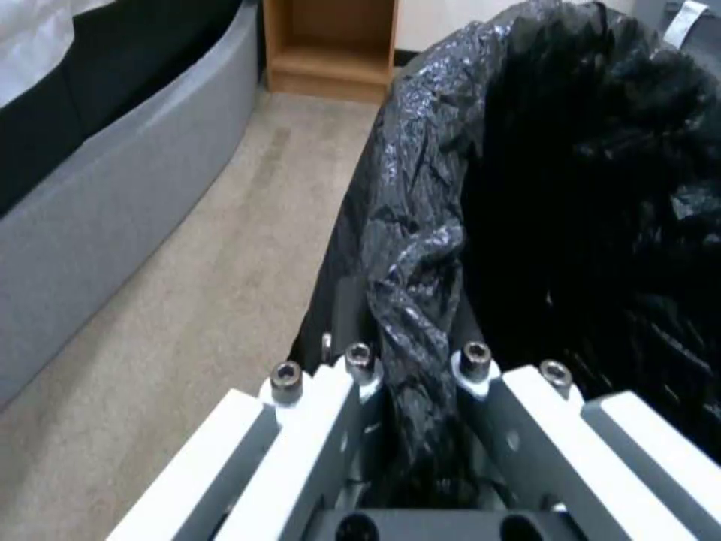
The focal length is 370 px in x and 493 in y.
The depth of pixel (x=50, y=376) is 52.2 cm.
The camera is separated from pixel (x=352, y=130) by 106.9 cm.
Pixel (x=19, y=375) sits 49.2 cm from the camera.
